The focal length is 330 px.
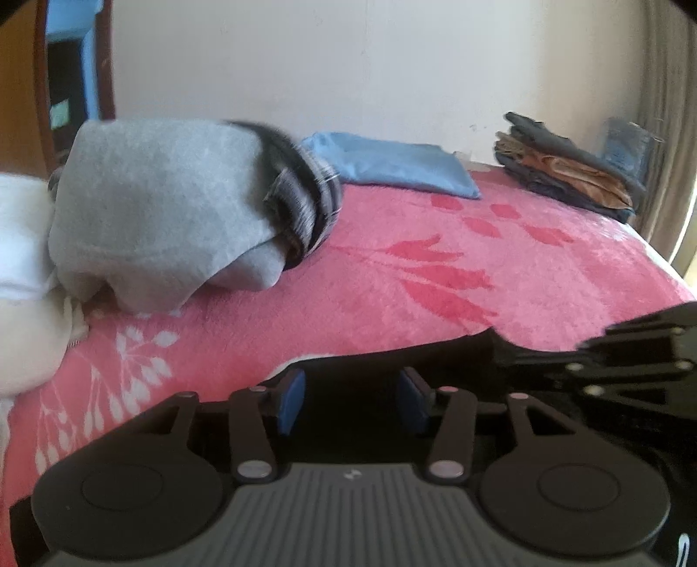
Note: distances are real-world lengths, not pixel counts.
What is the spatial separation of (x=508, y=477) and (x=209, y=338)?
7.92 inches

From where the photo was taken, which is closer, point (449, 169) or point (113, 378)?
point (113, 378)

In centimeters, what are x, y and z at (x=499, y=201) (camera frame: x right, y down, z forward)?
(21.2, -13.7, 42.9)

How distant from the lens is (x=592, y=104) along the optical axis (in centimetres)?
101.9

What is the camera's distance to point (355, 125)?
1.234 metres

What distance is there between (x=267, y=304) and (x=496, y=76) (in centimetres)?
139.3

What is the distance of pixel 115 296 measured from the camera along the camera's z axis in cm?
23.2

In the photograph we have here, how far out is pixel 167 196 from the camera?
16.3 cm

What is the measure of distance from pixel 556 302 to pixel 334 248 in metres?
0.211

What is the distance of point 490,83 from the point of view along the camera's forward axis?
1.069 m

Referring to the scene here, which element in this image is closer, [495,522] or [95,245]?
[495,522]

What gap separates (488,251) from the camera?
1.035 feet

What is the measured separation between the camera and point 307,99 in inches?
46.21

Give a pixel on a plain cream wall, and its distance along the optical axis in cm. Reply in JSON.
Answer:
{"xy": [348, 65], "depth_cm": 108.4}

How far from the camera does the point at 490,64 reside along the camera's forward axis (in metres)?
1.022

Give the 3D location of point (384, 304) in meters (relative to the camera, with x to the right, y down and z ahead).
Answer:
(0.024, 0.006, 0.245)

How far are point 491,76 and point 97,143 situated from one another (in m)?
1.424

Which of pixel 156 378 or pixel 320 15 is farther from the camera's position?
pixel 320 15
